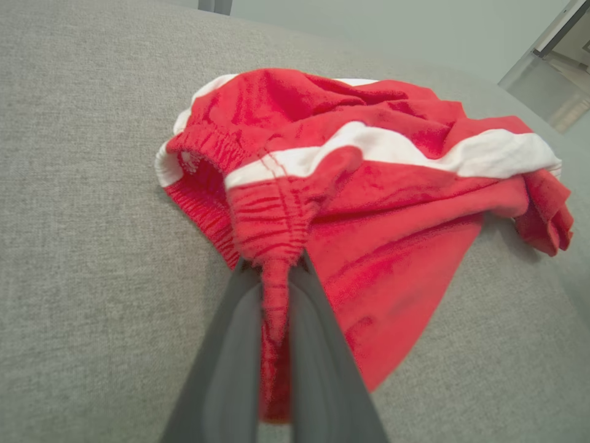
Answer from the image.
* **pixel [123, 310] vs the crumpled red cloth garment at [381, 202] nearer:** pixel [123, 310]
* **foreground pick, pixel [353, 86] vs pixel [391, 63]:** pixel [353, 86]
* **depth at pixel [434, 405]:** 0.146 meters
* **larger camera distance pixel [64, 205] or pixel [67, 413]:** pixel [64, 205]
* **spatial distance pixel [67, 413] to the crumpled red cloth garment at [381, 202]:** 0.139 meters
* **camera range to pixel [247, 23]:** 0.309 meters
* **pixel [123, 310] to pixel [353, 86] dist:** 0.204 meters
